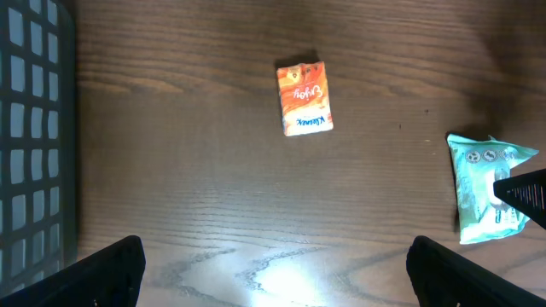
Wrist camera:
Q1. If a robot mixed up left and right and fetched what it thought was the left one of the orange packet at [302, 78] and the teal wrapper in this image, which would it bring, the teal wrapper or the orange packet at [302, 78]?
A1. The teal wrapper.

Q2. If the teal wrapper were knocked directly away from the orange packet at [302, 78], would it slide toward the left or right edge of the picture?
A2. Right.

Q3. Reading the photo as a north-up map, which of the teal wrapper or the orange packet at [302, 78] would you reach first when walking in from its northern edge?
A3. The orange packet.

